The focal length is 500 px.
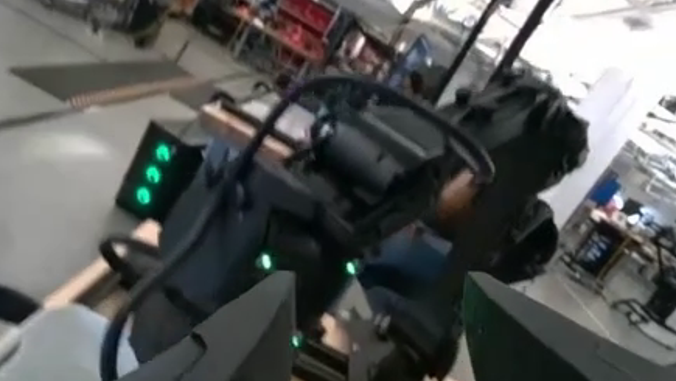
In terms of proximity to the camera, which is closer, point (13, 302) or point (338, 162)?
point (338, 162)

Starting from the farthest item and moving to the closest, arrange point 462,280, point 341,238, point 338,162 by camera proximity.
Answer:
point 462,280, point 338,162, point 341,238

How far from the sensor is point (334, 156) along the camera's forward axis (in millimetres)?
309

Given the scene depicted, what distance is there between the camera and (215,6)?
5.487 metres

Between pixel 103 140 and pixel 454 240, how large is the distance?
3.162 m

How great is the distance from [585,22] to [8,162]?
493.5cm

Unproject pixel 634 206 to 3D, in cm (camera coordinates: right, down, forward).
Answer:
(303.3, 16.1, 508.4)

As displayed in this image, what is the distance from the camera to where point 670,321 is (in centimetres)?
477.5

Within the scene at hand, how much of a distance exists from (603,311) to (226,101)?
4.569 metres

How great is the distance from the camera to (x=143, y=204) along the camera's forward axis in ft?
8.552

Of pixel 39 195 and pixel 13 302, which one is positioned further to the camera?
pixel 39 195

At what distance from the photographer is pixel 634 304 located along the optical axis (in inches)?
196.92

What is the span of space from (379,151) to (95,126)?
3.490m

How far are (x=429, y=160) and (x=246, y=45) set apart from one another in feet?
18.069

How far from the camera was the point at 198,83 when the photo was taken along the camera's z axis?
16.621 ft

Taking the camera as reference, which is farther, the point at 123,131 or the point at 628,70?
the point at 628,70

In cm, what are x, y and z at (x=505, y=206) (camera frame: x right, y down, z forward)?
(17.0, 1.6, 50.9)

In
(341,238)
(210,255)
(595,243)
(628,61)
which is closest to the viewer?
(210,255)

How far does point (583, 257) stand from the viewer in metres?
5.199

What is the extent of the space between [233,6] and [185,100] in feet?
4.244

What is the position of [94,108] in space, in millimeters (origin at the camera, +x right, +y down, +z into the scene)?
(-1746, -587, 3626)

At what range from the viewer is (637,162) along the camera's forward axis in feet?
16.893

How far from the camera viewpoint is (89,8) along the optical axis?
512.6 centimetres
